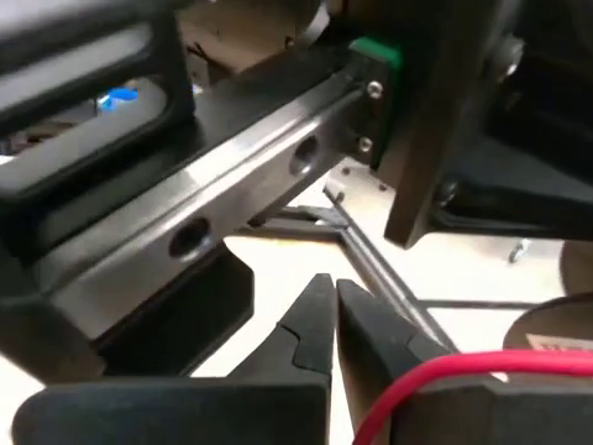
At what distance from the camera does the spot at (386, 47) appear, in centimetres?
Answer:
5.8 cm or so.
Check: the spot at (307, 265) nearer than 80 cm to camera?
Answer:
yes
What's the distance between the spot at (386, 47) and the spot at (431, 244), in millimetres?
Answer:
That's roughly 2690 mm.
